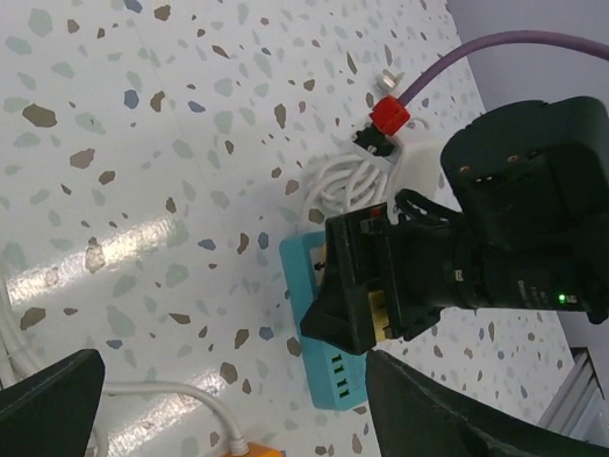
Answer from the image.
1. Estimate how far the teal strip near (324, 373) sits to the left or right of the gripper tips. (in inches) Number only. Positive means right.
2.7
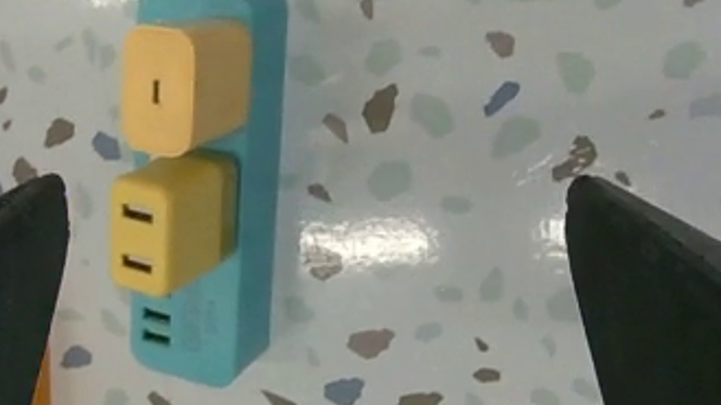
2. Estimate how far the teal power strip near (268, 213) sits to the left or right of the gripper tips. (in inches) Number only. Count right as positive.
-0.8
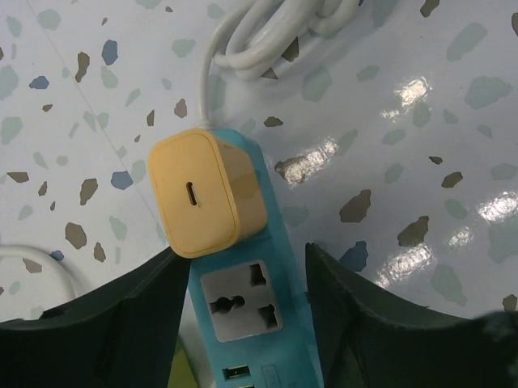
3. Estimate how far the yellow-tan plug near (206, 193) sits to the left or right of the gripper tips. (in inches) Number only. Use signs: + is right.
-0.5
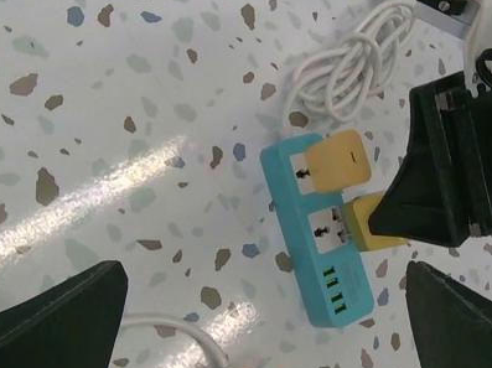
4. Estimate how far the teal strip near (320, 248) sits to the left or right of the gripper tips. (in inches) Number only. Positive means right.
1.3
